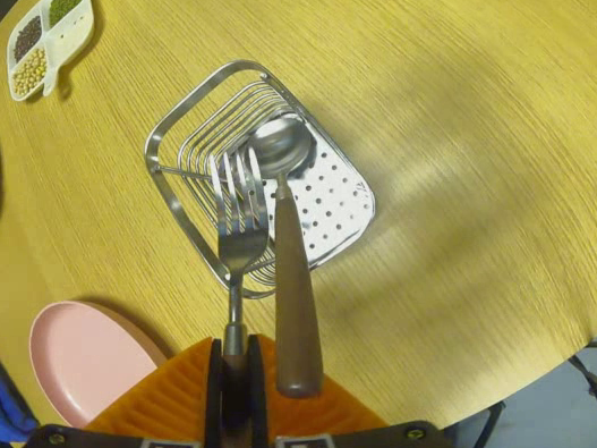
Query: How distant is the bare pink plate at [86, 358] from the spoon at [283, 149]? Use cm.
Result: 29.4 centimeters
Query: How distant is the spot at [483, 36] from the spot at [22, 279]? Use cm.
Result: 51.4 centimeters
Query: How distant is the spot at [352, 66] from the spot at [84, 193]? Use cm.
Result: 26.4 centimeters
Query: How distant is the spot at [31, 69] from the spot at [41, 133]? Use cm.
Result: 9.5 centimeters
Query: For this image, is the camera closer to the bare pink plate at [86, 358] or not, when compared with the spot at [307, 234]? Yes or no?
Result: no
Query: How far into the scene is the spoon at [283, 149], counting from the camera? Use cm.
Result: 22.9 centimeters
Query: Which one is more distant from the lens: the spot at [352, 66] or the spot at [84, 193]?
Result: the spot at [84, 193]
